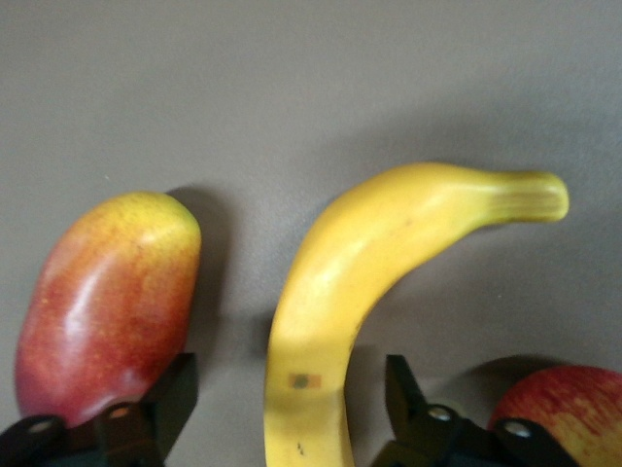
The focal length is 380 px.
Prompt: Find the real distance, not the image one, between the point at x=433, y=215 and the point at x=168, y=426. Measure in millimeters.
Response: Measured point to point, the point at x=433, y=215 and the point at x=168, y=426 are 114 millimeters apart.

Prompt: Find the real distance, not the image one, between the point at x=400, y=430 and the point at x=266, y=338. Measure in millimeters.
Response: Measured point to point, the point at x=400, y=430 and the point at x=266, y=338 are 76 millimeters apart.

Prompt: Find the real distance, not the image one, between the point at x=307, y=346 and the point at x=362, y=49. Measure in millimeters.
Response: Measured point to point, the point at x=307, y=346 and the point at x=362, y=49 are 121 millimeters apart.

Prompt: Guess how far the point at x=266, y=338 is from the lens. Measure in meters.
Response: The point at x=266, y=338 lies at roughly 0.178 meters from the camera.

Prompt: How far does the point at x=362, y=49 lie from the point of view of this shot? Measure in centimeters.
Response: In camera coordinates, the point at x=362, y=49 has a depth of 15.5 centimeters.

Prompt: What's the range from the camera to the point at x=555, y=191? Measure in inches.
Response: The point at x=555, y=191 lies at roughly 4.9 inches from the camera.

